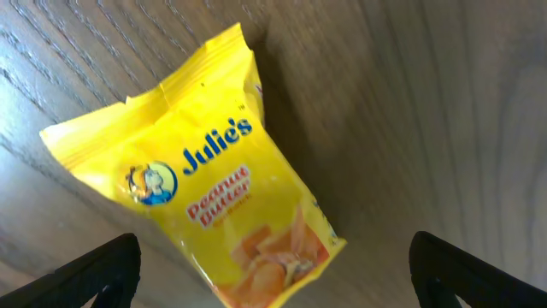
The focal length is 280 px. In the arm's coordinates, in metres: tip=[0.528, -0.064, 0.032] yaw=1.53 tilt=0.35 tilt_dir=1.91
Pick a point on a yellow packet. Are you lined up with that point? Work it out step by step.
Yellow packet: at (214, 197)
Spot straight below the gripper: (261, 237)
Offset right in the image ≈ -0.017 m
Offset up in the image ≈ 0.021 m
Image right, in the arm's axes = (cos(yaw), sin(yaw)) = (cos(1.53), sin(1.53)) = (0.041, 0.999)
Image up, in the arm's axes = (-sin(yaw), cos(yaw)) = (-0.999, 0.041)
Move = offset right * image right + offset up * image up = -0.017 * (0.041, 0.999) + 0.021 * (-0.999, 0.041) = (-0.022, -0.016) m
New position = tip + move = (0.528, -0.064) + (-0.022, -0.016) = (0.506, -0.080) m
Distance to move = sqrt((-0.022)^2 + (-0.016)^2) = 0.027 m
Lined up (within 0.02 m)? 0.027 >= 0.02, so no
